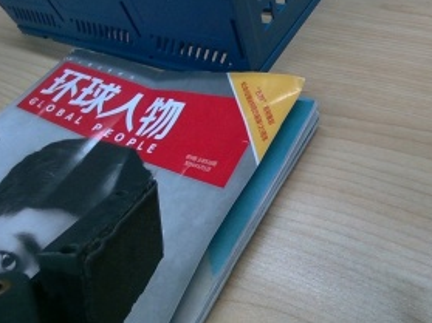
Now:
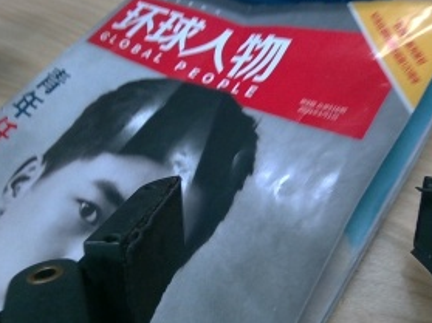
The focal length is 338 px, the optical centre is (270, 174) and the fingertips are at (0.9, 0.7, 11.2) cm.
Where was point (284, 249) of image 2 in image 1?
[161, 280]
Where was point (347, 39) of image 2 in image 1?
[224, 103]
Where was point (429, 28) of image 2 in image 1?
[278, 96]
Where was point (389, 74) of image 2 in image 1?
[248, 133]
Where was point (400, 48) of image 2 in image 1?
[258, 111]
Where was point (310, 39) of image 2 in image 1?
[198, 103]
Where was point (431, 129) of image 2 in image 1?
[284, 173]
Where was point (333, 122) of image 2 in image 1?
[206, 174]
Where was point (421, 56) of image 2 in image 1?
[271, 118]
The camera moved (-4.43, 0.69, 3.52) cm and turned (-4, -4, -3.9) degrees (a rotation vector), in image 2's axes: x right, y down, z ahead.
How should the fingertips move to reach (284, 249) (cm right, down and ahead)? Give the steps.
Match in image 1: (161, 280)
Lens distortion: small
Without the rotation = (161, 280) rotated by (4, 4, 3.9) degrees = (182, 246)
Parallax in x = 182 - 284 = -102 px
Pixels from centre = 182 - 270 = -88 px
Depth = (focal length * move right - pixels from centre * move ahead) / parallax = (338 * (-4.43) - (-88) * 3.52) / (-102) = (-1497.34 - (-309.76)) / (-102) = -1187.58 / (-102) = 11.6 cm
Right of the camera = (x - centre x) * depth / focal length = (284 - 270) * 11.6 / 338 = 0.5 cm
Down from the camera = (y - centre y) * depth / focal length = (249 - 174) * 11.6 / 338 = 2.6 cm
From the fingertips = (right, down, depth) - fingertips = (0.5, 2.6, 11.6) - (0.9, 0.7, 11.2) = (-0.4, 1.9, 0.4) cm
Between the fingers? no
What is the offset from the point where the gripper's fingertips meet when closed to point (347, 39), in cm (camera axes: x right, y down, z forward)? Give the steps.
Match in image 1: (224, 103)
Lens distortion: small
Without the rotation = (224, 103) rotated by (4, 4, 3.9) degrees = (253, 76)
Parallax in x = 253 - 347 = -94 px
Pixels from centre = 253 - 270 = -17 px
Depth = (focal length * move right - pixels from centre * move ahead) / parallax = (338 * (-4.43) - (-17) * 3.52) / (-94) = (-1497.34 - (-59.84)) / (-94) = -1437.5 / (-94) = 15.3 cm
Right of the camera = (x - centre x) * depth / focal length = (347 - 270) * 15.3 / 338 = 3.5 cm
Down from the camera = (y - centre y) * depth / focal length = (39 - 174) * 15.3 / 338 = -6.1 cm
From the fingertips = (right, down, depth) - fingertips = (3.5, -6.1, 15.3) - (0.9, 0.7, 11.2) = (2.6, -6.8, 4.1) cm
Between the fingers? no
